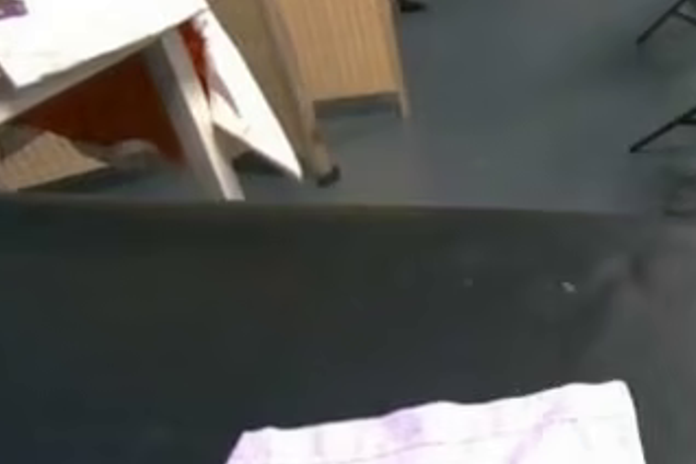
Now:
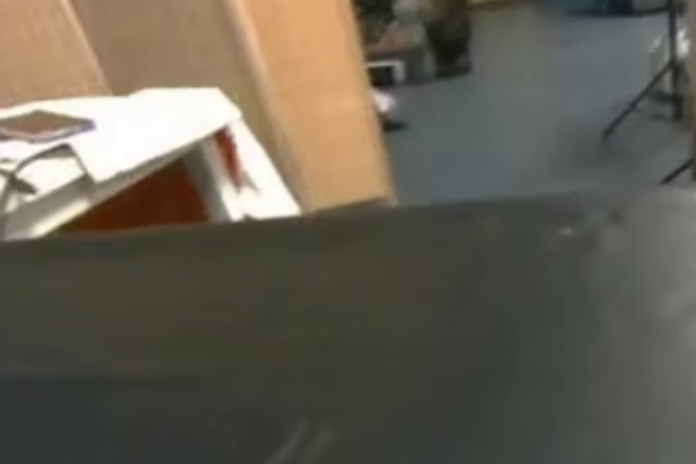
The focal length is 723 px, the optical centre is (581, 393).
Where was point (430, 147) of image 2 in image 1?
[448, 43]
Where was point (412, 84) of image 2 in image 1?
out of view
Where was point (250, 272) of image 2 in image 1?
[141, 291]
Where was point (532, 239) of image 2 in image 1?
[528, 282]
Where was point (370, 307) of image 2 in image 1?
[286, 385]
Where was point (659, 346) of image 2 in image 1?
out of view
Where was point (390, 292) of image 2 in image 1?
[319, 358]
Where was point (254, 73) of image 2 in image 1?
out of view
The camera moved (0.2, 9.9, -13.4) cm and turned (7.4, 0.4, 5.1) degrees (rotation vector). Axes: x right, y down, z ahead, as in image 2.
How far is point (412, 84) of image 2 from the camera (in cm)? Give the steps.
In image 1: out of view, so can't triangulate
Estimated depth: about 440.4 cm
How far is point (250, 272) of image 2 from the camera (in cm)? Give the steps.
In image 1: (141, 291)
Lens distortion: small
Without the rotation = (141, 291) rotated by (-7.4, -0.4, -5.1) degrees = (134, 424)
Parallax in y = 424 - 272 = 152 px
Pixels from centre = 424 - 393 = 31 px
Depth = (focal length * move down - pixels from centre * move ahead) / parallax = (723 * 9.9 - 31 * (-13.4)) / 152 = (7157.7 - (-415.4)) / 152 = 7573.1 / 152 = 49.8 cm
